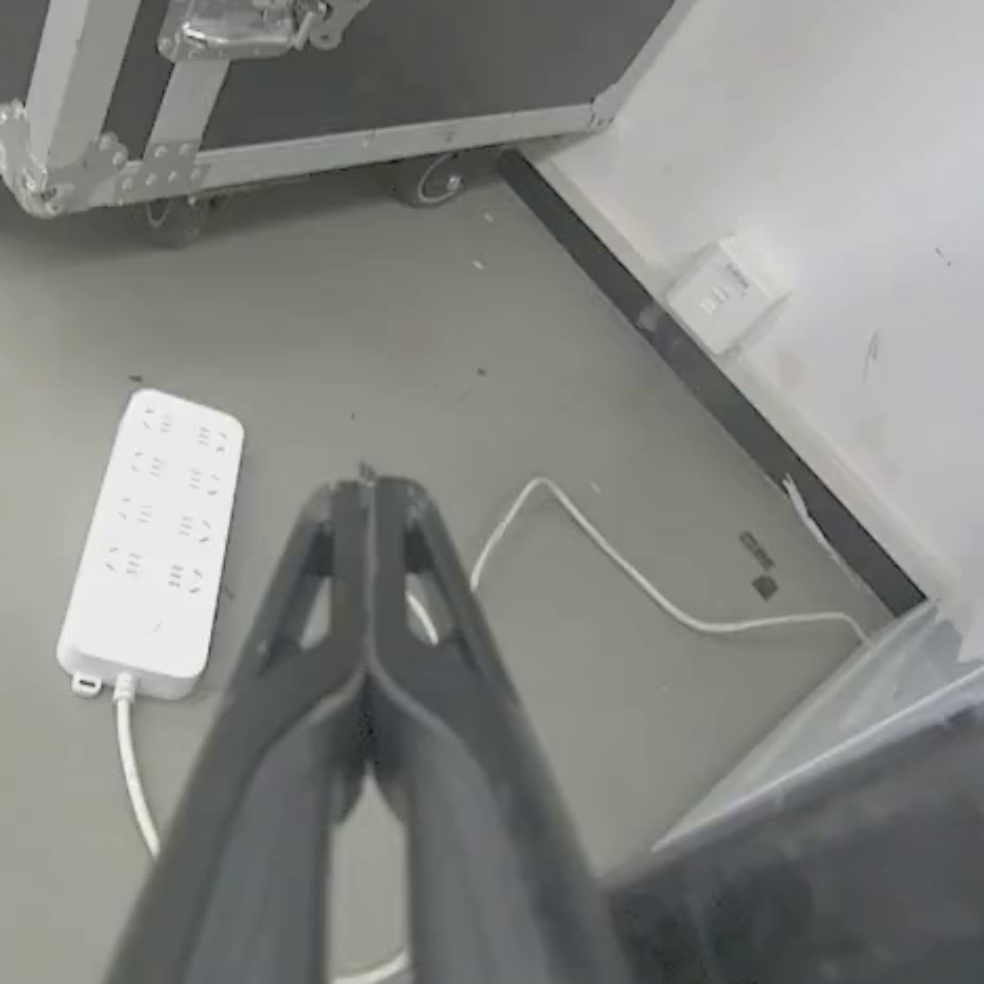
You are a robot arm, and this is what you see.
width across the white power strip: 9.9 cm.
the white power strip observed depth: 70.5 cm.
